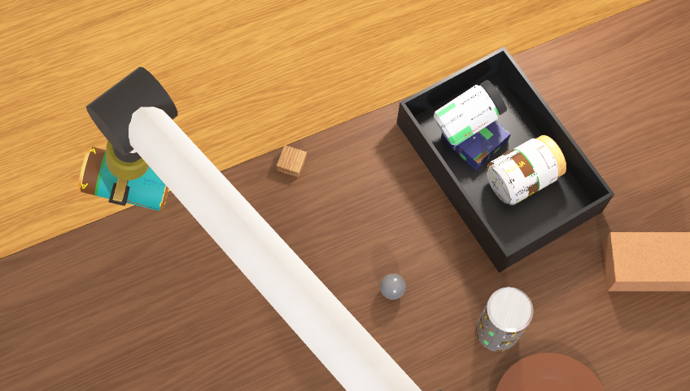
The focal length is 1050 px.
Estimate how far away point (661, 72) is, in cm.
177.7
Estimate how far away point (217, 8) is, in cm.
261.9
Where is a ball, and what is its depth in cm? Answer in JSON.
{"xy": [392, 286], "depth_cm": 158.2}
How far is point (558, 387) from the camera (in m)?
1.565
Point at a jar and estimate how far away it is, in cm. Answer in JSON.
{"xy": [526, 169], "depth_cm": 161.7}
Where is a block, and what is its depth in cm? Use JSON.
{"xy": [291, 160], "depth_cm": 167.8}
